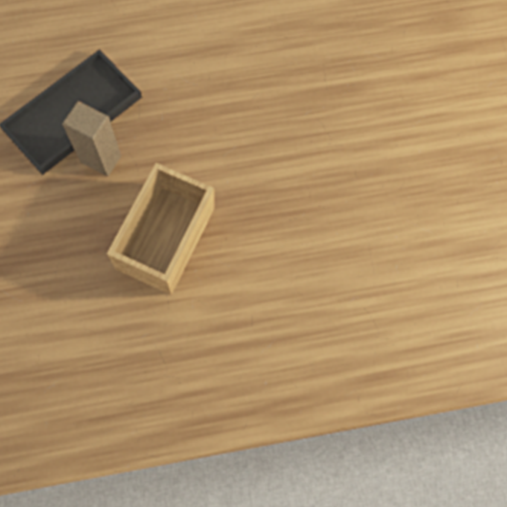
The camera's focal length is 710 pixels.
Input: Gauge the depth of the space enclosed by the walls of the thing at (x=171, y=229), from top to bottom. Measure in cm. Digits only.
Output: 4
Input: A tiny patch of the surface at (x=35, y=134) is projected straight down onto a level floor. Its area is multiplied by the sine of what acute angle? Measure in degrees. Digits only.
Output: 90
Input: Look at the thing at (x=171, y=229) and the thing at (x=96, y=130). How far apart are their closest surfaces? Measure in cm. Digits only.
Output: 4
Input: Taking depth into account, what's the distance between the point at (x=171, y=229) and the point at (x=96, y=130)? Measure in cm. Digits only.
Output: 10
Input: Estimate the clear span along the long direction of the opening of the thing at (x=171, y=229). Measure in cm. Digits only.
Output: 7
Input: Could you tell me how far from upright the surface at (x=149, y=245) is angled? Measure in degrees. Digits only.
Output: 90
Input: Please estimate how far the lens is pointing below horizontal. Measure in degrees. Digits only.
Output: 75
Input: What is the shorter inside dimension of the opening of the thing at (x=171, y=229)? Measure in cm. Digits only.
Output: 4
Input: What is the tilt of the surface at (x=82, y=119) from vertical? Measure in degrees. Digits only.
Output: 90
